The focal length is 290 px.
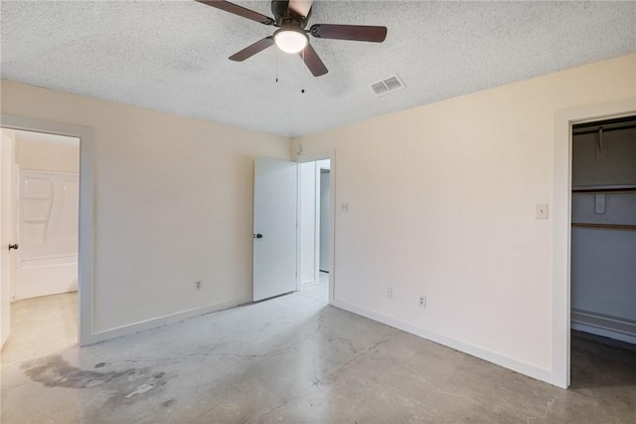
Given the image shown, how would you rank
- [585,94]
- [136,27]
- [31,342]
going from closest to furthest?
[136,27] < [585,94] < [31,342]

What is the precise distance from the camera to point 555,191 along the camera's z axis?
225 centimetres

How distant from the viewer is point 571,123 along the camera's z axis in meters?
2.23

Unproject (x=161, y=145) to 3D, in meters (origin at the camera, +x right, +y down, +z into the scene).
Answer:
(-1.79, -0.75, 3.31)

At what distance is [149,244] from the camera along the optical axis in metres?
3.26

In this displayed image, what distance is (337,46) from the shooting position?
6.45ft

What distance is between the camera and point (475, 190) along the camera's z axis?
2713 millimetres

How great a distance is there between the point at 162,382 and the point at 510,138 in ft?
11.4

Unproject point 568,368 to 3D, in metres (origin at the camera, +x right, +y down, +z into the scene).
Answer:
(1.92, 1.19, 2.21)

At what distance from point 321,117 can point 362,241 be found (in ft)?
5.27

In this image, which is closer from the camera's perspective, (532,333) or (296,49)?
(296,49)

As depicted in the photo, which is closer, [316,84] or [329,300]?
[316,84]

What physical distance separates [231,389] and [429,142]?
9.38 feet

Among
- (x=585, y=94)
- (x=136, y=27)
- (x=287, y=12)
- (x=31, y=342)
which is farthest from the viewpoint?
(x=31, y=342)

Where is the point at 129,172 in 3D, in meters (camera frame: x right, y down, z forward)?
(-2.01, -0.42, 3.10)

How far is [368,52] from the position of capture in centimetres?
204

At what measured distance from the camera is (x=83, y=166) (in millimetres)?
2818

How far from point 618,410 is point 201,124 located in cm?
456

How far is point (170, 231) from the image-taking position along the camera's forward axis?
3414mm

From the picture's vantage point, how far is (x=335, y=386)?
7.23 feet

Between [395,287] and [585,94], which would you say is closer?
[585,94]

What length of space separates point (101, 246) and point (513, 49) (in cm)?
394

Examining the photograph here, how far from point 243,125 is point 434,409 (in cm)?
363
